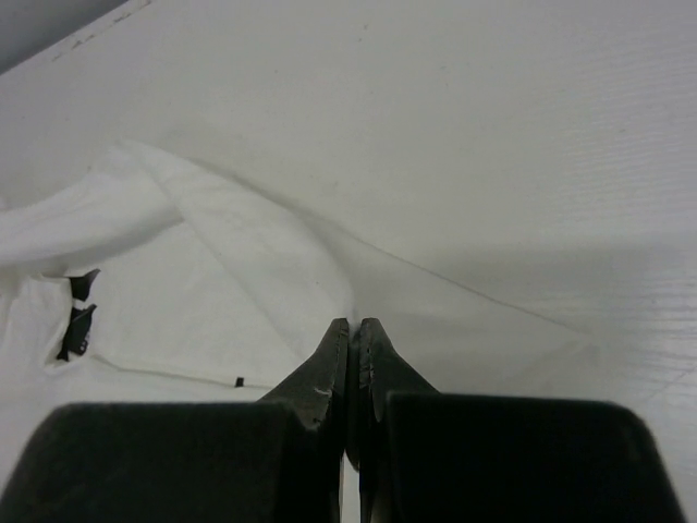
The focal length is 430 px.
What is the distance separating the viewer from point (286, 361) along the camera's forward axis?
26.4cm

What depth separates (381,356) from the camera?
0.10 metres

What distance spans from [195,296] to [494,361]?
0.703 ft

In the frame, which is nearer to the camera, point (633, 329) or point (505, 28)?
point (633, 329)

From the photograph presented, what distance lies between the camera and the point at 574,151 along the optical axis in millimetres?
197

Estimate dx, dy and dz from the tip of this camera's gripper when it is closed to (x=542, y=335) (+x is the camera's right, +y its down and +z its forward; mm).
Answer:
(88, 9, 46)

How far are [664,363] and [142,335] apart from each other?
1.106 feet

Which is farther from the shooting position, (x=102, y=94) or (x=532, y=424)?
(x=102, y=94)

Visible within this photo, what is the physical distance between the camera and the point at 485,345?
0.21m

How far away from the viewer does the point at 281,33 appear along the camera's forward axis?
0.30 m

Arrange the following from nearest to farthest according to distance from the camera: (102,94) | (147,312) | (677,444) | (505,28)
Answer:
(677,444) < (505,28) < (147,312) < (102,94)

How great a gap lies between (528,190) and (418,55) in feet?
0.34

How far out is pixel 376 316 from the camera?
23.8 cm

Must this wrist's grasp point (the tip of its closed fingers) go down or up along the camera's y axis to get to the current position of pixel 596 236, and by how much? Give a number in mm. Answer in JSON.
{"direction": "up", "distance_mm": 35}

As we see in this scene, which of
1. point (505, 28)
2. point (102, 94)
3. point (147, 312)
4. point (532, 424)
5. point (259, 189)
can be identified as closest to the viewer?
point (532, 424)

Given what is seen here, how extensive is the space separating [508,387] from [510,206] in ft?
0.28

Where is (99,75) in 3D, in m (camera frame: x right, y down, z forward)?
(-0.252, -0.187, 0.421)

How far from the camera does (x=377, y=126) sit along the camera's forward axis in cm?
25.3

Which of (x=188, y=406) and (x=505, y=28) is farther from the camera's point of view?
(x=505, y=28)

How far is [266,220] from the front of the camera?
0.26m

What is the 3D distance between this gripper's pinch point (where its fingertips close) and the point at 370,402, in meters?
0.07

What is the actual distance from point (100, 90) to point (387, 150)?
334mm

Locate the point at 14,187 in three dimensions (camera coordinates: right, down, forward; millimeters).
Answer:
(-389, -88, 486)

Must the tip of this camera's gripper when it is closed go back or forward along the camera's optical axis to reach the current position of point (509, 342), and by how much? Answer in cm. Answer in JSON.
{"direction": "forward", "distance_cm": 5.3}

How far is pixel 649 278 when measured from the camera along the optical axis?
0.18 m

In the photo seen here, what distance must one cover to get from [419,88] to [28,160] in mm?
467

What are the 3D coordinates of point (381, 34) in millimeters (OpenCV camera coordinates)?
(17, -140, 259)
